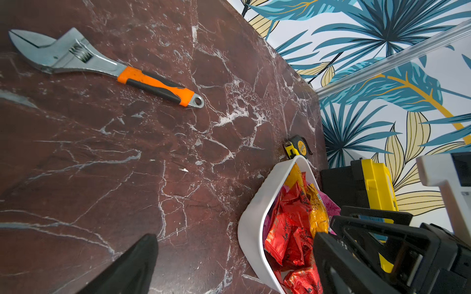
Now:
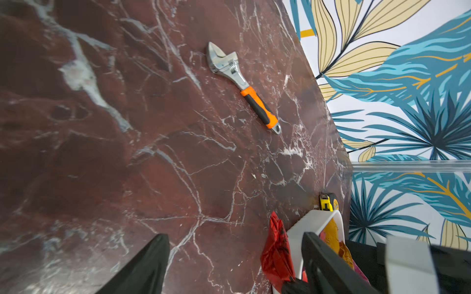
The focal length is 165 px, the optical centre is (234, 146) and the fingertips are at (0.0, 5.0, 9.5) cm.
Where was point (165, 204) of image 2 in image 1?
[45, 277]
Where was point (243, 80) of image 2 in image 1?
[113, 63]
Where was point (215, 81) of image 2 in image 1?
[61, 84]
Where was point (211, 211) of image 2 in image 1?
[131, 242]
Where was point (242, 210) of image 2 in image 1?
[181, 214]
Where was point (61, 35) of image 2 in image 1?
out of view
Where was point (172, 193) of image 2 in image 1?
[51, 259]
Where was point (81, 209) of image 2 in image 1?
out of view
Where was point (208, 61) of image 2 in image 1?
[28, 61]
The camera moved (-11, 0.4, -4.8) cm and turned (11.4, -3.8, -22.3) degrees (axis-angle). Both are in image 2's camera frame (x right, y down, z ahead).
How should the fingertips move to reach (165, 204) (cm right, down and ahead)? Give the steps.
Same point in image 1: (45, 277)
Lens distortion: small
With the camera's turn undone = (45, 277) rotated by (-11.4, 3.8, 22.3) degrees = (3, 233)
Shift in x = 3 - 165 = -162 px
Pixels from centre = 3 - 234 = -231 px
Depth = (focal length · move right - pixels from centre · move ahead) / shift = (165 · (-11) - (-231) · (-4.8)) / (-162) = (-1815 - 1108.8) / (-162) = -2923.8 / (-162) = 18.0 cm
Right of the camera ≈ -7.5 cm
Down from the camera ≈ 6.0 cm
From the fingertips = (right, down, depth) - fingertips = (-7.5, 6.0, 18.0) - (0.0, 5.0, 9.5) = (-7.5, 1.0, 8.5) cm
Between the fingers? no
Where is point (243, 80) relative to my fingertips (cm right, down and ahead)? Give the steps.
Same point in image 1: (113, 63)
Lens distortion: small
With the camera's turn undone = (113, 63) rotated by (-11.4, 3.8, 22.3) degrees = (168, 71)
Shift in x = 168 - 243 = -75 px
Pixels from centre = 168 - 234 = -66 px
Depth = (focal length · move right - pixels from centre · move ahead) / shift = (165 · (-11) - (-66) · (-4.8)) / (-75) = (-1815 - 316.8) / (-75) = -2131.8 / (-75) = 28.4 cm
Right of the camera ≈ 1.6 cm
Down from the camera ≈ -10.7 cm
From the fingertips = (right, down, depth) - fingertips = (1.6, -10.7, 28.4) - (0.0, 5.0, 9.5) = (1.6, -15.7, 18.9) cm
Between the fingers? no
